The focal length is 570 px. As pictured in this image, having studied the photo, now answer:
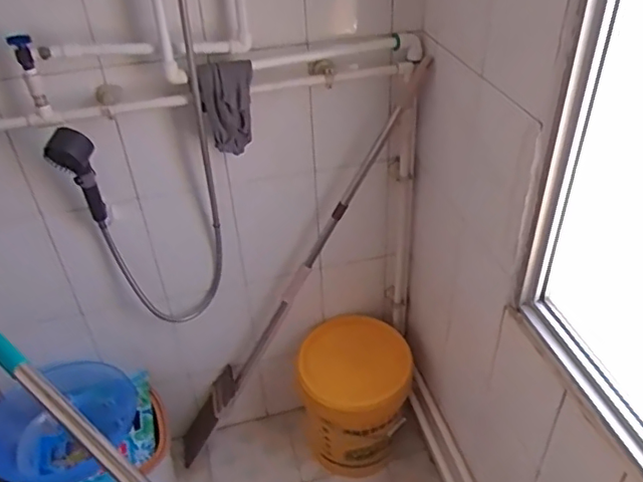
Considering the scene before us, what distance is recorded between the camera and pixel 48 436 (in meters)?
1.333

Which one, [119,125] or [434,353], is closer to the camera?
[119,125]

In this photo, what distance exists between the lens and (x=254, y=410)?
1639mm

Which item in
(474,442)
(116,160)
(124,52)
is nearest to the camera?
(124,52)

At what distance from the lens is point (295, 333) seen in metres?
1.528

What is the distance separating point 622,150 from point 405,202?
61.4 cm

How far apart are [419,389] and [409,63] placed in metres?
0.897

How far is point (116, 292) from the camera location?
4.200ft

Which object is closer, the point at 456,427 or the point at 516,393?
the point at 516,393

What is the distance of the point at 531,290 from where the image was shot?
0.980 m

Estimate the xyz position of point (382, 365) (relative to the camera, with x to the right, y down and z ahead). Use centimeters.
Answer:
(14.8, 30.1, 137.6)

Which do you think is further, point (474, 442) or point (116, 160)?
point (474, 442)

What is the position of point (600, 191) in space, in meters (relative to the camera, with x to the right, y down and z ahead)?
(0.429, -0.076, 0.859)

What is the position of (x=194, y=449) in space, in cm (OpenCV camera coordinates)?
(-35.3, 58.1, 160.6)

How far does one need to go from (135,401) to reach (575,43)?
1204 millimetres

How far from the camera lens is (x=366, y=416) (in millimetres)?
1395

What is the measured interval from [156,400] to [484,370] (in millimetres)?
788

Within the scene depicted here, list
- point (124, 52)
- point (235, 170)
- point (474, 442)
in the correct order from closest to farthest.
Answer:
point (124, 52)
point (235, 170)
point (474, 442)

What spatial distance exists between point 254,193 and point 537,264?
60.9cm

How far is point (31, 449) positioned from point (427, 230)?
1.068 metres

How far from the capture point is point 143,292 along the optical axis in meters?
1.292

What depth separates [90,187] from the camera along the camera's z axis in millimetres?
1040

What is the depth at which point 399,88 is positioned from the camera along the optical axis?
1210mm
